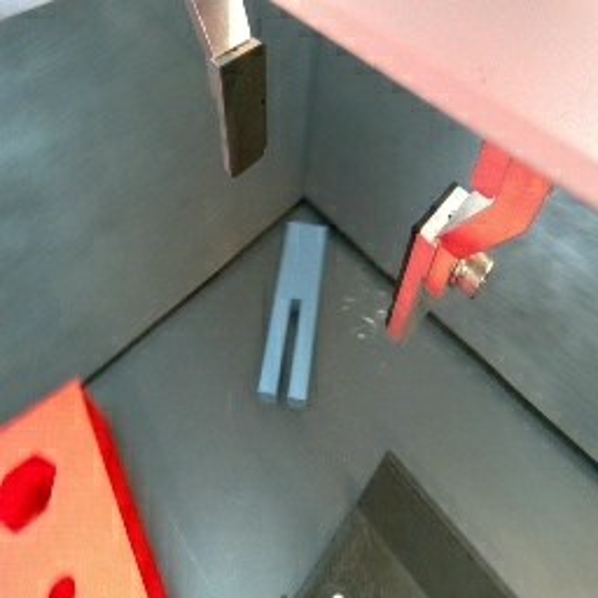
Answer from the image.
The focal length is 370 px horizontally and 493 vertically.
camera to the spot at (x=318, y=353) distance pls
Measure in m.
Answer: 0.330
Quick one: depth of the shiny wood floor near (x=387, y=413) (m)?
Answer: Shiny wood floor not visible
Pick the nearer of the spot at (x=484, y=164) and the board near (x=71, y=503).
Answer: spot at (x=484, y=164)
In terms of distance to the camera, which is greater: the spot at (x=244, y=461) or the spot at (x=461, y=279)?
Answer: spot at (x=244, y=461)
